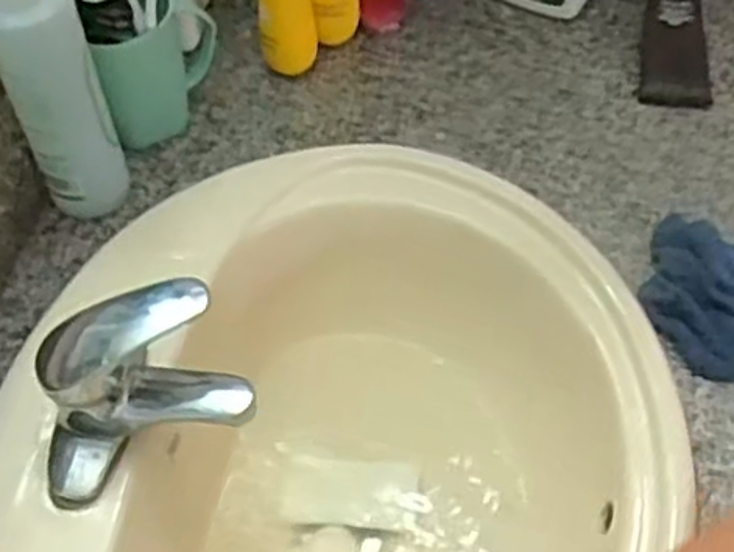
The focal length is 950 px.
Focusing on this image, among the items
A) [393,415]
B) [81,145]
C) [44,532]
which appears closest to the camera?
[44,532]

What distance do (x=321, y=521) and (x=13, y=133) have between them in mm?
362

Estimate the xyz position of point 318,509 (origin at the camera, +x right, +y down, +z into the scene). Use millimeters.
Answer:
(-37, 180, 724)

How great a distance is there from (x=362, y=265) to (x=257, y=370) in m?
0.12

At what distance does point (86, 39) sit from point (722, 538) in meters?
0.53

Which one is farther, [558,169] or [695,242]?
[558,169]

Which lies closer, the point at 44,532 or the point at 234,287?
the point at 44,532

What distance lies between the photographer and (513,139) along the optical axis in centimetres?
78.2

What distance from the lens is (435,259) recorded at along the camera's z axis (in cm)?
74.2

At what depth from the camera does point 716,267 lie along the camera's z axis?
2.215 feet

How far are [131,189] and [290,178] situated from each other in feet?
0.42

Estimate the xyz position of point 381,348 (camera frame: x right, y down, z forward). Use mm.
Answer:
(11, 58, 760)

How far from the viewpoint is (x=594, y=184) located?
75.3 cm

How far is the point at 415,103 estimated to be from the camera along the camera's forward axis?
802mm

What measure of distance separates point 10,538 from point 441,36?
54.0 cm

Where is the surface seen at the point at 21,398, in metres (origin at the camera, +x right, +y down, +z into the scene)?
(-0.233, 0.083, 0.637)

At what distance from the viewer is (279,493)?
72.7cm

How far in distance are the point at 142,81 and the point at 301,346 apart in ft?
0.77

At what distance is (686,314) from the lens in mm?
655

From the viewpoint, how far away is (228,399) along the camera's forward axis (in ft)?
1.92

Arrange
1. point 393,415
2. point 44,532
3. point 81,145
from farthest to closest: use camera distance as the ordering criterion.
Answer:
point 393,415, point 81,145, point 44,532

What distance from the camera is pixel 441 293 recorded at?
0.75m
